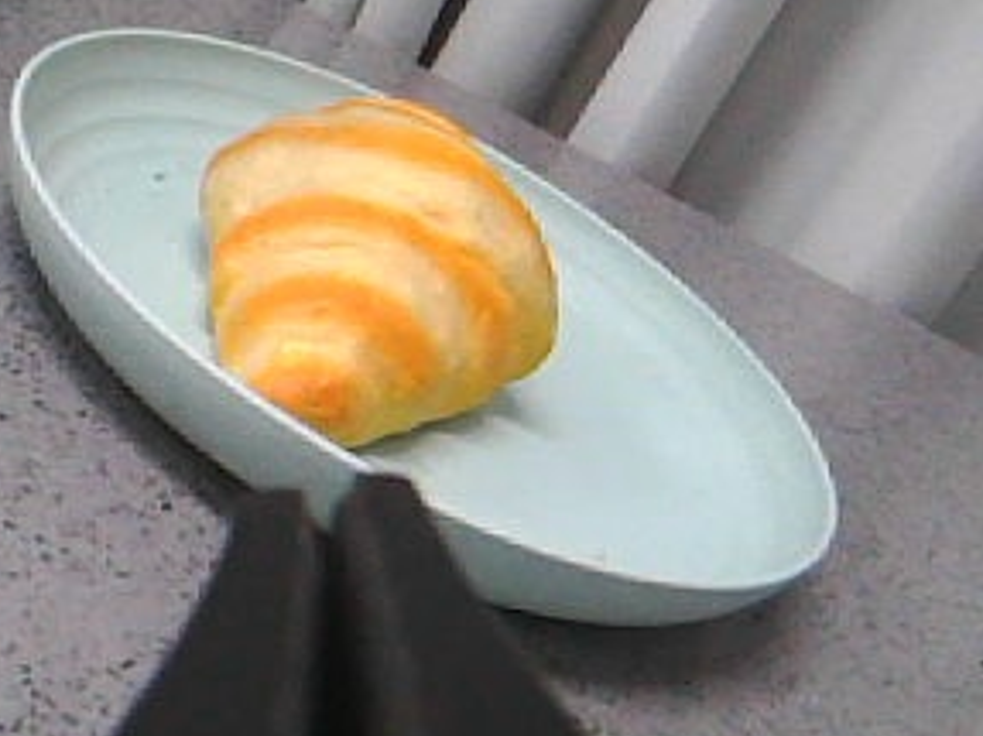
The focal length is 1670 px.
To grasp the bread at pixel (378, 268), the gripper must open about 8 cm.
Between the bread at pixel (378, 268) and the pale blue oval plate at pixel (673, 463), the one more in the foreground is the bread.
